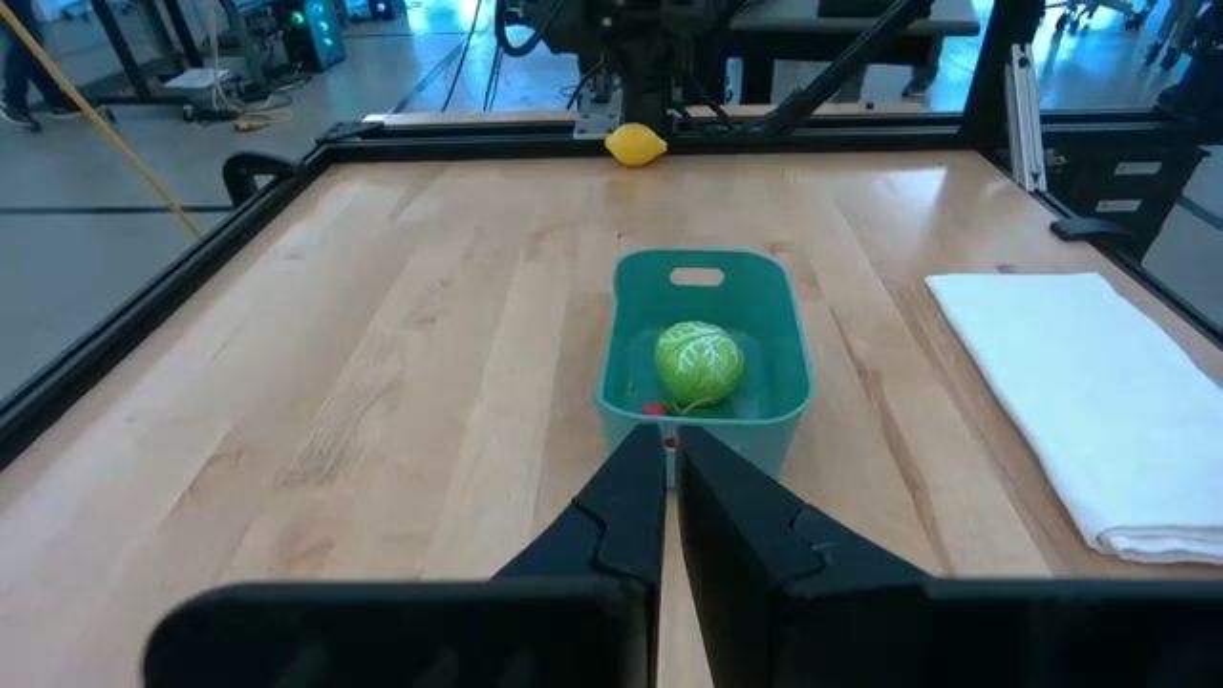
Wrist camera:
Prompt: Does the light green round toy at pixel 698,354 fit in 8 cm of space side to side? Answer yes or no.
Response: yes

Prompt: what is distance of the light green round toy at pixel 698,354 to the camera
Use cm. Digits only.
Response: 32.9

